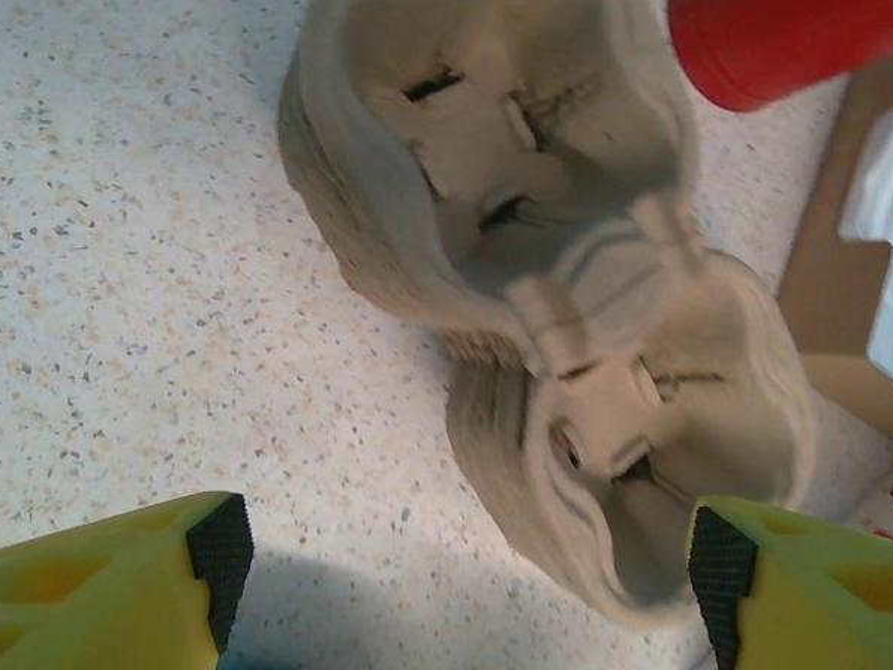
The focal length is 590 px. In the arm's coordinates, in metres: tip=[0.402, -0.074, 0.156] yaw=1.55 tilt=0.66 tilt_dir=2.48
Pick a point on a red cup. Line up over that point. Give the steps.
Red cup: pixel (767, 24)
Going straight down, the gripper lands at: (310, 411)
Offset right in the picture ~ 0.183 m
Offset up in the picture ~ 0.164 m
Picture right, in the arm's axes = (cos(yaw), sin(yaw)) = (cos(1.55), sin(1.55)) = (0.021, 1.000)
Picture up, in the arm's axes = (-sin(yaw), cos(yaw)) = (-1.000, 0.021)
Move = offset right * picture right + offset up * picture up = 0.183 * (0.021, 1.000) + 0.164 * (-1.000, 0.021) = (-0.160, 0.186) m
Target = tip + move = (0.402, -0.074) + (-0.160, 0.186) = (0.242, 0.112) m
Distance to move = sqrt((-0.160)**2 + 0.186**2) = 0.245 m
Lined up before moving (within 0.02 m)? 0.245 >= 0.02, so no
